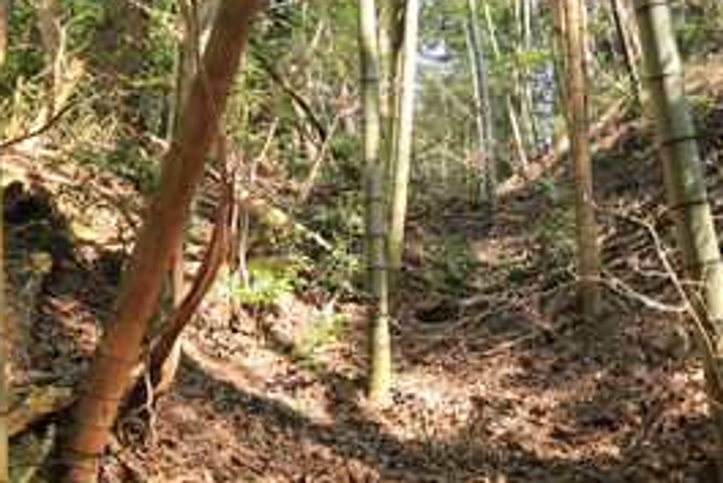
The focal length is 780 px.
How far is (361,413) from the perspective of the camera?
15.3ft

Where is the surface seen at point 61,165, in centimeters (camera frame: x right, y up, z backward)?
(-178, 45, -529)

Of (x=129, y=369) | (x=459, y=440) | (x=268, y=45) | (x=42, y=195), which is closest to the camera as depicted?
(x=129, y=369)

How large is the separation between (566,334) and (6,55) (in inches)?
212

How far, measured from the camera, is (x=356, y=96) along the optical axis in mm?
5924

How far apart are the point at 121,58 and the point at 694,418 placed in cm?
468

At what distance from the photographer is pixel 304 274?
20.9 ft

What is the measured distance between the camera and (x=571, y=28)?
503cm

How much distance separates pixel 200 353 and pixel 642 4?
3.27 meters

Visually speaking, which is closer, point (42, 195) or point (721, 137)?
point (42, 195)

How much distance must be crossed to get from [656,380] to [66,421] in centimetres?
286

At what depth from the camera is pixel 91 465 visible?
10.3 feet

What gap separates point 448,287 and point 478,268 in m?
0.45

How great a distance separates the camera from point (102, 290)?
4.93m

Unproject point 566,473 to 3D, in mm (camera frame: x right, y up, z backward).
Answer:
(998, -1128, -3593)

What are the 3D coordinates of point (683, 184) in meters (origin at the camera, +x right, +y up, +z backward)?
(1.18, 0.21, -2.68)

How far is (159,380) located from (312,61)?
3.81 meters

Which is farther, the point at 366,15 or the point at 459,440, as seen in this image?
the point at 366,15

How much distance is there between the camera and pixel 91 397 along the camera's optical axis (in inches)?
118

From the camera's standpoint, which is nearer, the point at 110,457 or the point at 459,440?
the point at 110,457

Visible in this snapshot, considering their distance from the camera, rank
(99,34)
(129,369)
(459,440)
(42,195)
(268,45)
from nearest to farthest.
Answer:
(129,369) < (459,440) < (42,195) < (99,34) < (268,45)

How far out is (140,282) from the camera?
8.73 feet

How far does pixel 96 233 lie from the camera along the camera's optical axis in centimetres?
545
